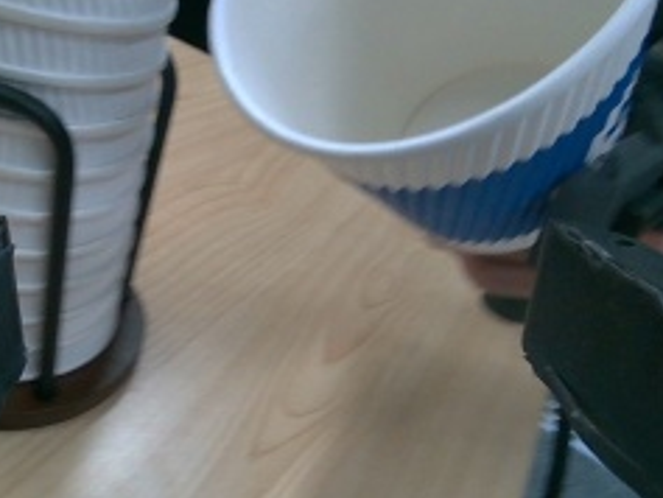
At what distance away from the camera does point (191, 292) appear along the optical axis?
0.304m

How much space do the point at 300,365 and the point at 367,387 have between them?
34mm

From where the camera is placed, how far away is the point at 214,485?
0.223 m

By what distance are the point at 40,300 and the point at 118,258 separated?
0.113 feet

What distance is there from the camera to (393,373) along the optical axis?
0.312m

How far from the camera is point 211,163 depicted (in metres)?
0.421

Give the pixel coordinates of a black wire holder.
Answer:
[62, 205]

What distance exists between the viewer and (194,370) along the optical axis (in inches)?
10.41

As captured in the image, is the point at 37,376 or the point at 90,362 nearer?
the point at 37,376

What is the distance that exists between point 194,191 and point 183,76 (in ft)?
0.635

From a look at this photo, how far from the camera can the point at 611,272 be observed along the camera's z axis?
8.6cm

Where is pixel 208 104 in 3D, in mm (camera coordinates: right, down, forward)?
(-103, -120, 499)

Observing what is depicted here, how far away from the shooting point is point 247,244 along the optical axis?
0.357 meters

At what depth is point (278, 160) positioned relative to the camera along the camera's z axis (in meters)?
0.460

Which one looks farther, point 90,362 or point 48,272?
point 90,362

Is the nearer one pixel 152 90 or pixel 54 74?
pixel 54 74

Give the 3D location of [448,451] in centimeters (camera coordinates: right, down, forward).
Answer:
(5.1, 9.1, 28.3)

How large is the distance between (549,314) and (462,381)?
0.239 metres
